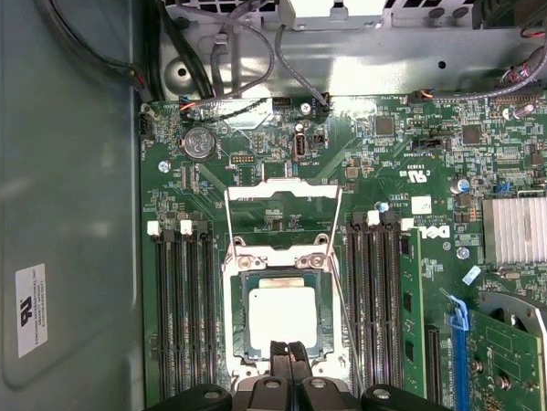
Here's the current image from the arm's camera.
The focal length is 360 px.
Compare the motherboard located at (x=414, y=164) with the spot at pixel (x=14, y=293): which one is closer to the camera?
The spot at pixel (x=14, y=293).
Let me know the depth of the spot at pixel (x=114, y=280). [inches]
8 inches.
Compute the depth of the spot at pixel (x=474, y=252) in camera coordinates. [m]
0.24 metres.
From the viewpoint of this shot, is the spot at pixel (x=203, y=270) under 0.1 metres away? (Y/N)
N.
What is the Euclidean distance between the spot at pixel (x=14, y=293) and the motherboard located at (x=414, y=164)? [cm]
23 centimetres.
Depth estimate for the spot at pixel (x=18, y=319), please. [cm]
12 centimetres.
